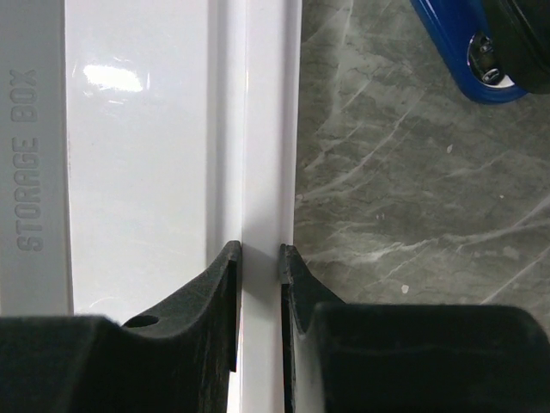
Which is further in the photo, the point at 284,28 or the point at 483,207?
the point at 483,207

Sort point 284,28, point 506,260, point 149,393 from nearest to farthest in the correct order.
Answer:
point 149,393 < point 284,28 < point 506,260

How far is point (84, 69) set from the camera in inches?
6.79

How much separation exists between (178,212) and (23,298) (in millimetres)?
98

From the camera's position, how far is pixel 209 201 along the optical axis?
185mm

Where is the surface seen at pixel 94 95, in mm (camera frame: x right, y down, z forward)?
(-85, -52, 176)

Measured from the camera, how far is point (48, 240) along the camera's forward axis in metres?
0.193

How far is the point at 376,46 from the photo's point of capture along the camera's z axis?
0.537ft

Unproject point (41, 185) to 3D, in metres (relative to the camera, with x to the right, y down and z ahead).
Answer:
(-0.118, -0.011, 0.189)

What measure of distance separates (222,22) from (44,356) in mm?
162

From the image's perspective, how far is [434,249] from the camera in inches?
7.39

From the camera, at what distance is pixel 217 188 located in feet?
0.602

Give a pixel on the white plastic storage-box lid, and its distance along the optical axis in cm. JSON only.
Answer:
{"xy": [139, 172], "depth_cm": 18.3}

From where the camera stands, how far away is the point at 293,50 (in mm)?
143

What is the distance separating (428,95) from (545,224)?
0.085 metres

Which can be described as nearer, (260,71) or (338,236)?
(260,71)

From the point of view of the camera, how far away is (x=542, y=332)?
0.034m

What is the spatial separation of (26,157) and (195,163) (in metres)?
0.087
